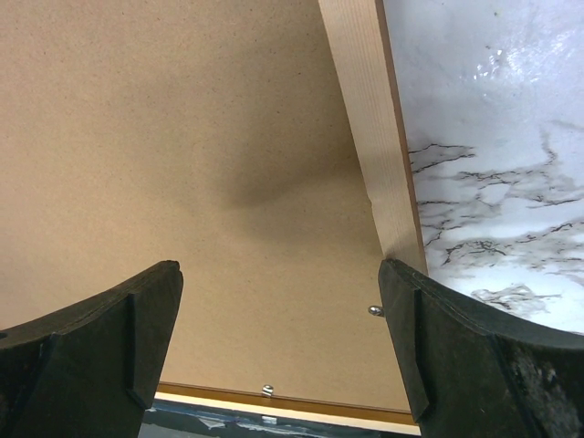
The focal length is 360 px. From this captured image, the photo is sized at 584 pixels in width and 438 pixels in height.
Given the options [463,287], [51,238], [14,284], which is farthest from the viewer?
[14,284]

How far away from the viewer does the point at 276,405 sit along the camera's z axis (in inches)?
11.41

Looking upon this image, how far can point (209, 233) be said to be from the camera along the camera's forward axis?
19.5cm

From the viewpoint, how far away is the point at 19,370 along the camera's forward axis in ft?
0.202

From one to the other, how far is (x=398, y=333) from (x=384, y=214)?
0.149 ft

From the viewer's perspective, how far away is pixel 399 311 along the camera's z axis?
124 millimetres

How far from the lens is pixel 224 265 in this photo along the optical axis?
8.17 inches

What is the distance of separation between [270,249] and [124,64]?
107mm

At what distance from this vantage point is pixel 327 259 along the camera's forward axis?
0.182 metres

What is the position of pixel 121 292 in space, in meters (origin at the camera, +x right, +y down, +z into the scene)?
(-0.051, 0.021, 0.105)

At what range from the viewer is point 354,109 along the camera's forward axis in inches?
4.82

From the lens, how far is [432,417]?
3.77 inches

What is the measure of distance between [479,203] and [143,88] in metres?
0.148

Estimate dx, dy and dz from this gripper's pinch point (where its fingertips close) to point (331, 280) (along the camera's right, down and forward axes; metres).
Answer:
(0.026, 0.012, 0.042)

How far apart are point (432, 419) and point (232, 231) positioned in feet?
0.415

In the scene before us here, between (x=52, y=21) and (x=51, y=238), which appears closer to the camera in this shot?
(x=52, y=21)

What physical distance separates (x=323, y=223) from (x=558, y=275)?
107 millimetres

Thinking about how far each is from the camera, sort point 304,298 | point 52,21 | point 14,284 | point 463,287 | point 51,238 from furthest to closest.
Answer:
point 14,284 → point 51,238 → point 304,298 → point 463,287 → point 52,21

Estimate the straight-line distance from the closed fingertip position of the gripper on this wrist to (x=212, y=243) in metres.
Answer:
0.064

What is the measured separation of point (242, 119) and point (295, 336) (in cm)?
14.5

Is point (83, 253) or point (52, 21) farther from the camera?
point (83, 253)

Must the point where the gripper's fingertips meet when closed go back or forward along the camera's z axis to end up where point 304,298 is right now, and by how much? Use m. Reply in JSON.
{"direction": "forward", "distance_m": 0.057}

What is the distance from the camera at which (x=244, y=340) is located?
25.2 centimetres

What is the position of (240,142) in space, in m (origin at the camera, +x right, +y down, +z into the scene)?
(-0.023, -0.034, 0.155)

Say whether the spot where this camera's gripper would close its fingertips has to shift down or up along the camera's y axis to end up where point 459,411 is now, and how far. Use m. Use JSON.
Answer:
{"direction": "down", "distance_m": 0.023}

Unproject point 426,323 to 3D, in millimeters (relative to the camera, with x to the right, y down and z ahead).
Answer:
(36, 28, 98)

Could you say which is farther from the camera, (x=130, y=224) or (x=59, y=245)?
(x=59, y=245)
